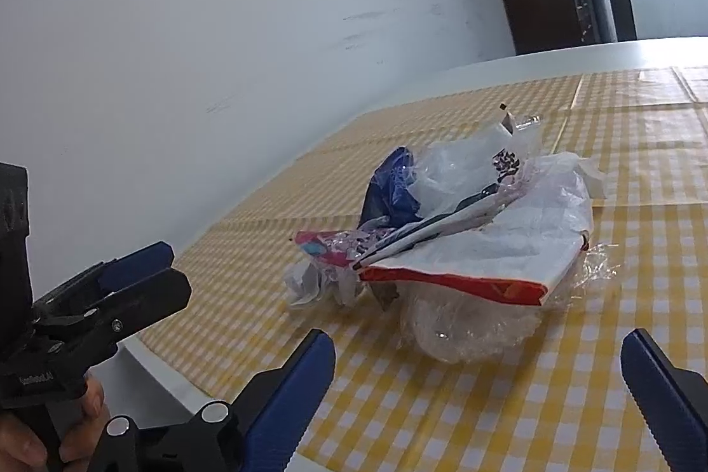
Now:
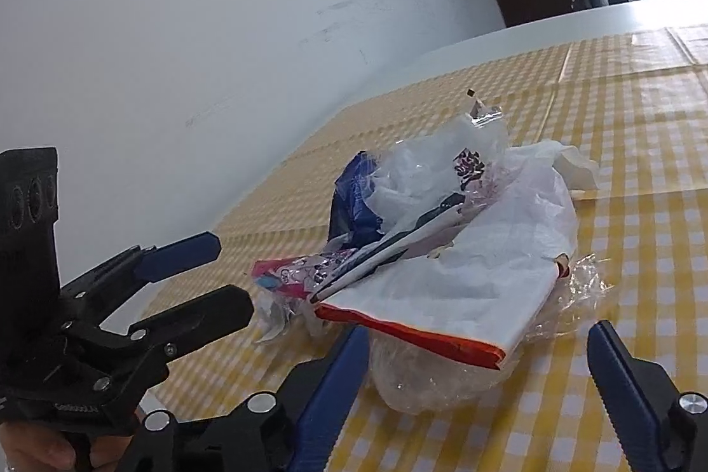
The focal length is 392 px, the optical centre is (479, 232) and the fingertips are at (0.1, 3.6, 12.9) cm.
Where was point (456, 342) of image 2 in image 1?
[504, 286]
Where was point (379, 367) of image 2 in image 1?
[424, 319]
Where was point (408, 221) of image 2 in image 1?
[446, 206]
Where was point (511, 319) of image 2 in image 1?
[548, 269]
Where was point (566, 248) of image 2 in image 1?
[587, 227]
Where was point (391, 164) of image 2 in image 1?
[430, 159]
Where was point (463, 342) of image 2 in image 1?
[511, 285]
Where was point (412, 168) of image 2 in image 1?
[447, 166]
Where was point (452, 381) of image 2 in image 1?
[486, 334]
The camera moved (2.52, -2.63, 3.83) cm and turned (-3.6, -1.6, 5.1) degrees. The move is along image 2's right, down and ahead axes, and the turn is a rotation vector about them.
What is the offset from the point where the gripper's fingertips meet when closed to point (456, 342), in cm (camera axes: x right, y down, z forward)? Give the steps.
In image 1: (504, 286)
Lens distortion: small
With the camera's turn undone = (504, 286) rotated by (3.6, 1.6, -5.1) degrees = (518, 258)
Shift in y = 258 − 342 = -84 px
Pixels from centre = 258 − 232 = 26 px
Depth = (focal length × move down − pixels from centre × move ahead) / shift = (392 × (-2.63) − 26 × 3.83) / (-84) = (-1030.96 − 99.58) / (-84) = -1130.54 / (-84) = 13.5 cm
Right of the camera = (x − centre x) × depth / focal length = (456 − 479) × 13.5 / 392 = -0.8 cm
Down from the camera = (y − centre y) × depth / focal length = (342 − 232) × 13.5 / 392 = 3.8 cm
Offset = (right, down, depth) − fingertips = (-0.8, 3.8, 13.5) − (0.1, 3.6, 12.9) = (-0.9, 0.2, 0.6) cm
Is that point where the fingertips would close? yes
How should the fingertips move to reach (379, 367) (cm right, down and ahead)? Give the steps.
In image 1: (424, 319)
Lens distortion: too large to triangulate
Depth ≈ 17.1 cm
Right of the camera ≈ -4.7 cm
Down from the camera ≈ 6.3 cm
Offset = (right, down, depth) − fingertips = (-4.7, 6.3, 17.1) − (0.1, 3.6, 12.9) = (-4.8, 2.7, 4.2) cm
Is that point where the fingertips would close? no
